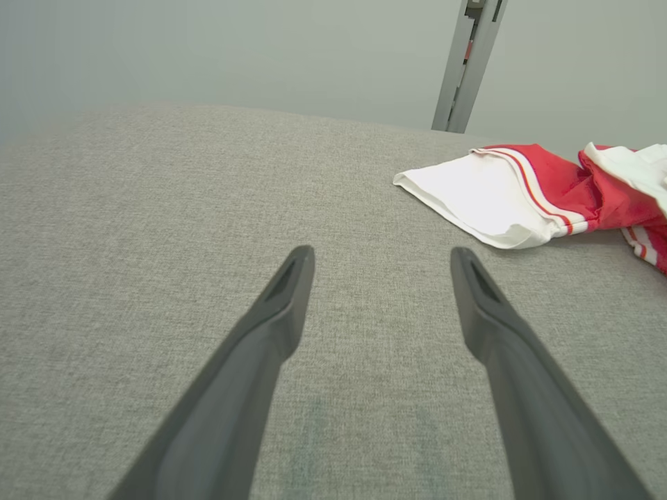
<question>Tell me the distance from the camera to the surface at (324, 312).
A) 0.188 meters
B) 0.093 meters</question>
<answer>A</answer>
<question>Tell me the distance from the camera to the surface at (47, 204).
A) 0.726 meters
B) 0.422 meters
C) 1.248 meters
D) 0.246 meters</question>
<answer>D</answer>
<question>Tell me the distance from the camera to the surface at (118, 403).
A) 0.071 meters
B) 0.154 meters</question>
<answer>B</answer>
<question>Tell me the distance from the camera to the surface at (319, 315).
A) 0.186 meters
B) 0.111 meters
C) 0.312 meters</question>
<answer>A</answer>
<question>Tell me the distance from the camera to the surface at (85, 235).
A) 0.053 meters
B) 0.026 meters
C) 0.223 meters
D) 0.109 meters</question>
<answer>C</answer>
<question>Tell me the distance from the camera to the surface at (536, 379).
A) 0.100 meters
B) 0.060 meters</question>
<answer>B</answer>
